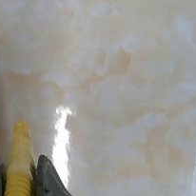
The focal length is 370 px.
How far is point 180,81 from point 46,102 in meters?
0.104

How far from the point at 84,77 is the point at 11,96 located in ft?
0.202

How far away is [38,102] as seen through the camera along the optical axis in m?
0.299

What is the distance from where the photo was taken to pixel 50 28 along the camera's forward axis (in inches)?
11.86

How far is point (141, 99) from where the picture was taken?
0.296 metres

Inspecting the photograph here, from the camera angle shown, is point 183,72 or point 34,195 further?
point 183,72

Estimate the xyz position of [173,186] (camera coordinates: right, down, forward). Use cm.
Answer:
(5.6, 6.8, 29.2)

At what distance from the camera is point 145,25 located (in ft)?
0.979

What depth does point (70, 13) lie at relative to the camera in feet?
0.988

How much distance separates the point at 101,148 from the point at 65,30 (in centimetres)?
9.9

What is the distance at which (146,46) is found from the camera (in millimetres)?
298

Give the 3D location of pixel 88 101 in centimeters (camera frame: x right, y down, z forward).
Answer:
(-0.9, 0.3, 29.8)

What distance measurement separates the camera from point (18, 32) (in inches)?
11.91

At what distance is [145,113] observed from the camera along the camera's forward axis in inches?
11.64

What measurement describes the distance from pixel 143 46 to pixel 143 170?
0.096 meters

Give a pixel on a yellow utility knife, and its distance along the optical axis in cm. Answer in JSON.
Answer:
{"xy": [15, 171], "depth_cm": 12.4}

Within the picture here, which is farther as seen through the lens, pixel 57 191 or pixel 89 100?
pixel 89 100
